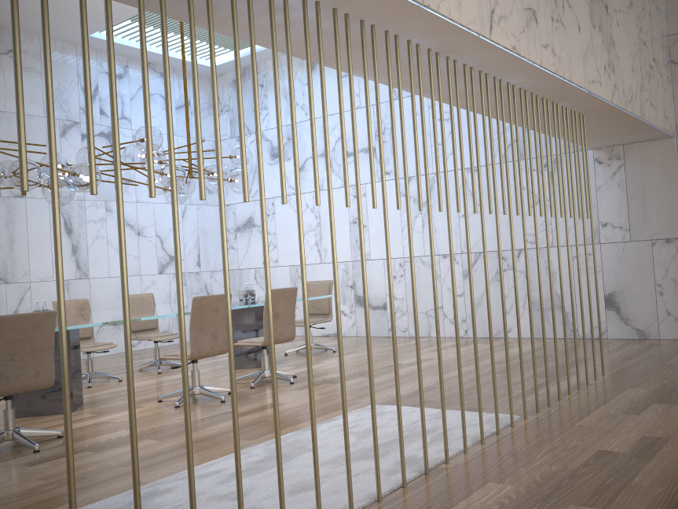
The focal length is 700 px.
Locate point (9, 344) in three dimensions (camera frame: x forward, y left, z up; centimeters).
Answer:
(490, 234, -64)

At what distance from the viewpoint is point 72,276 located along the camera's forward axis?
10.7 m

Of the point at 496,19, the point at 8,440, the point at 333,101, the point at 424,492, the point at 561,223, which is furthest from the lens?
the point at 333,101

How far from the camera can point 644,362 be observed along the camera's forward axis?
7.20 m

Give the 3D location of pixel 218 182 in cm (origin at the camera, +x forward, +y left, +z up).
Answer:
(272, 47, 28)

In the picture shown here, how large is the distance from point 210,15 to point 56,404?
15.5ft

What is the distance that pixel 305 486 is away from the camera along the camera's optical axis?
3.71 meters

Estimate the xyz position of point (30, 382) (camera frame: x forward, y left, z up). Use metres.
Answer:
(5.02, 2.25, -0.93)

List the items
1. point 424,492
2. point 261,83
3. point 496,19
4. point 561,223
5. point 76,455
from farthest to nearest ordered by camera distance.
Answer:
1. point 261,83
2. point 561,223
3. point 76,455
4. point 496,19
5. point 424,492

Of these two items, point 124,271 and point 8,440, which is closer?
point 124,271

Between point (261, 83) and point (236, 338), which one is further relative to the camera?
point (261, 83)

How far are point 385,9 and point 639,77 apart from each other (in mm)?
4709

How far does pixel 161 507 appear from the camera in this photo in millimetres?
3524

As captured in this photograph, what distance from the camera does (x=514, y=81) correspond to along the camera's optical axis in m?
5.36

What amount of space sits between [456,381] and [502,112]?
283 cm

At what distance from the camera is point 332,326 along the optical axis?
1190 cm

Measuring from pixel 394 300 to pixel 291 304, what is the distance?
401cm

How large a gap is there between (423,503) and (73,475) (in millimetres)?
1853

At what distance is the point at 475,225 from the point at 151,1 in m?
7.61

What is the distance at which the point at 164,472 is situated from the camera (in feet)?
13.9

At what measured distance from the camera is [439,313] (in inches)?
421

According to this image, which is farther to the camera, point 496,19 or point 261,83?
point 261,83

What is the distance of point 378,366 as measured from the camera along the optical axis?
803cm
